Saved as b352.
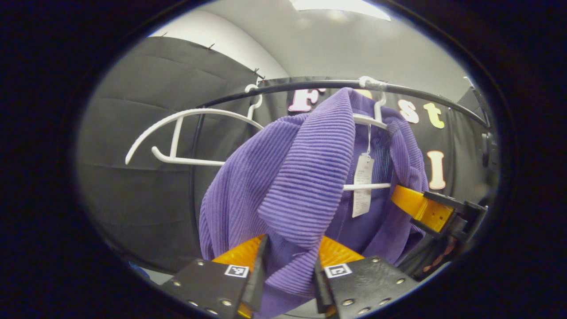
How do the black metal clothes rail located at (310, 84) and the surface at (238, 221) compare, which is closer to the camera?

the surface at (238, 221)

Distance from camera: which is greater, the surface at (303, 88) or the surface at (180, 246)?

the surface at (180, 246)

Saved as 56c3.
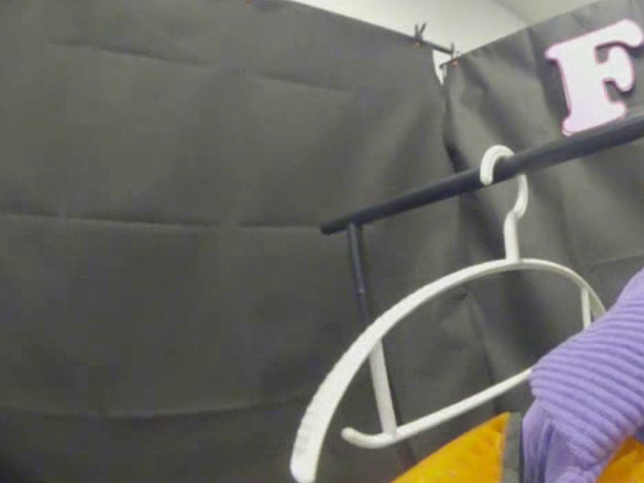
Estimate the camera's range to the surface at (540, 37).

0.995 meters

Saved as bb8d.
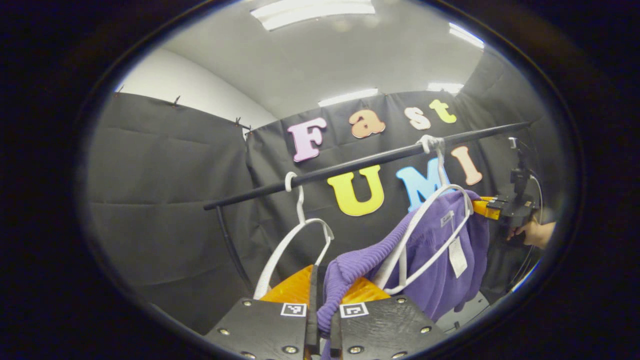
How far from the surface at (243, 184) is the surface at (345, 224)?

0.714 meters

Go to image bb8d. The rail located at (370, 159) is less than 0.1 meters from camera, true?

no

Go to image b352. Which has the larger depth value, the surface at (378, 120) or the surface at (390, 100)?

the surface at (390, 100)

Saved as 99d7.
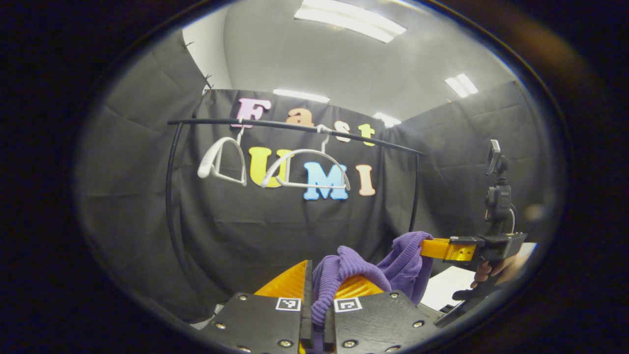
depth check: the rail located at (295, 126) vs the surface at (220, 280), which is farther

the surface at (220, 280)

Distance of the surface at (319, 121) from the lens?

1.240 meters

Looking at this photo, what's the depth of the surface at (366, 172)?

1.157 meters

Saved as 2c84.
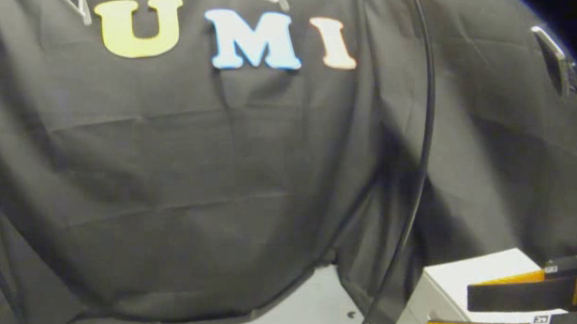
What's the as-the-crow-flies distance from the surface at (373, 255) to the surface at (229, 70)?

1.193 meters

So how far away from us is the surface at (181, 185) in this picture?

0.906 meters

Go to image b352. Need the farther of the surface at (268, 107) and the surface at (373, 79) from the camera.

the surface at (268, 107)

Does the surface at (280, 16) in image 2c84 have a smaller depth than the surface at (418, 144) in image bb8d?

no

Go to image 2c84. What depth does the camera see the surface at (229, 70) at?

0.909 meters

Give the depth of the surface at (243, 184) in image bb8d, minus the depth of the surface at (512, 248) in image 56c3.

0.690 meters

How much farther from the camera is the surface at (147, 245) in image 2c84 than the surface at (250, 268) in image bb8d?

0.193 meters

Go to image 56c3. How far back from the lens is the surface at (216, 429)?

0.798 meters

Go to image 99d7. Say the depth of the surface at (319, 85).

2.785 meters

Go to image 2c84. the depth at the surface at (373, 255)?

1.473 meters

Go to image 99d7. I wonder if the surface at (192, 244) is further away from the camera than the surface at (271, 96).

no

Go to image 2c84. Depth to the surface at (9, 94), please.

0.646 meters

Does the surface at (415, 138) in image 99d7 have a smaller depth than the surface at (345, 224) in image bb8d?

no

